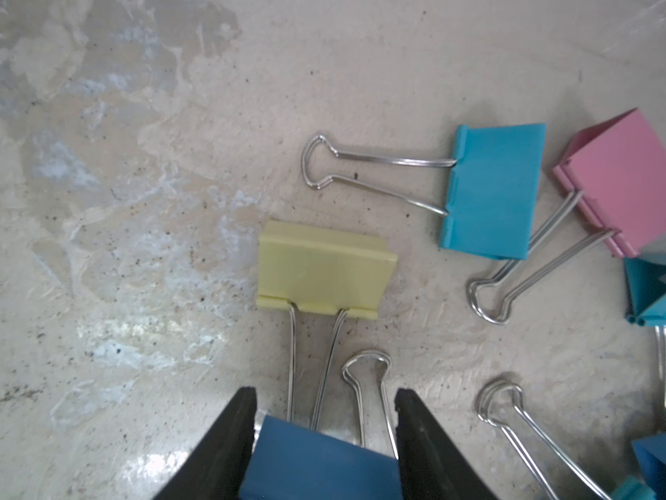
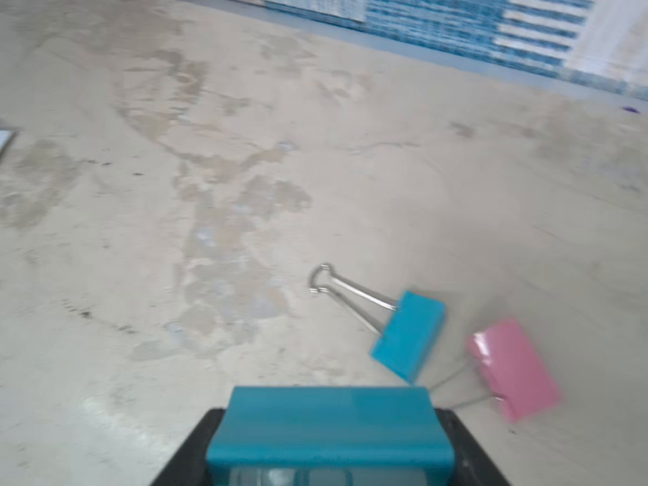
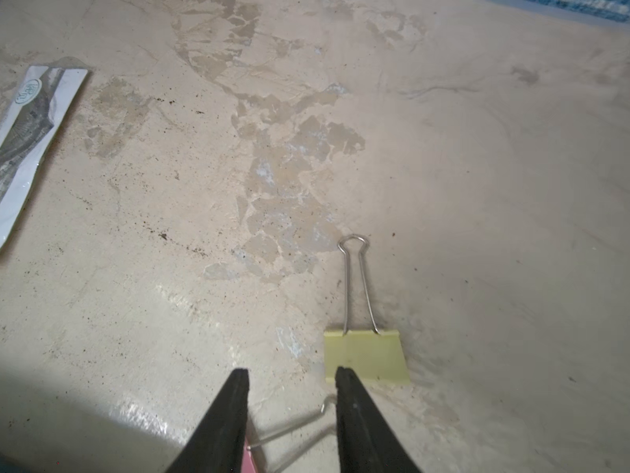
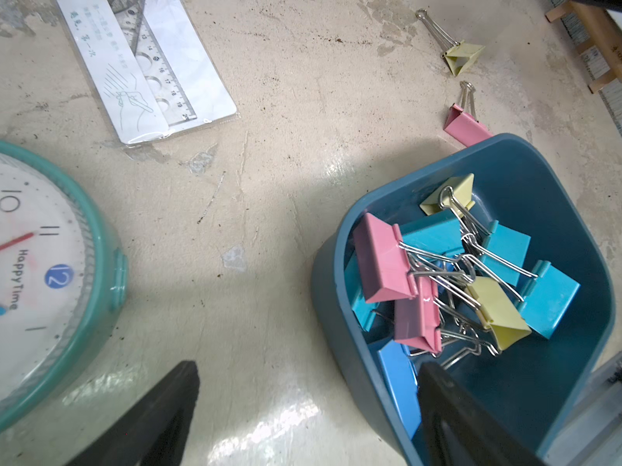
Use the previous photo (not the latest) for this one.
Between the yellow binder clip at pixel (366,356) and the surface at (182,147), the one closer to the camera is the yellow binder clip at pixel (366,356).
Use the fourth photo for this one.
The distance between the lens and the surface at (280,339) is 17 centimetres.
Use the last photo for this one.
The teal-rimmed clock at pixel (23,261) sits 11 centimetres from the camera.
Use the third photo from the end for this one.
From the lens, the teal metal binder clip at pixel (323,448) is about 7 centimetres away.
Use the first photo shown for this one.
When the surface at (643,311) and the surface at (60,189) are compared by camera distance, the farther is the surface at (643,311).
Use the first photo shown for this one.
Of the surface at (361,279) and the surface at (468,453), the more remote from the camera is the surface at (468,453).
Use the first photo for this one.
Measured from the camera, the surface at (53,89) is 11 centimetres away.
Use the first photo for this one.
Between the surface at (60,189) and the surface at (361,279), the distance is 12 centimetres.
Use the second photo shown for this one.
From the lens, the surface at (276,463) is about 7 centimetres away.
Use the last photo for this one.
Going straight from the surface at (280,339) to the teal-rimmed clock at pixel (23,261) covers 12 centimetres.
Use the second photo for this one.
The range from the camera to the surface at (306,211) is 31 centimetres.
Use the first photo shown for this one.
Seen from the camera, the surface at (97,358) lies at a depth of 11 centimetres.
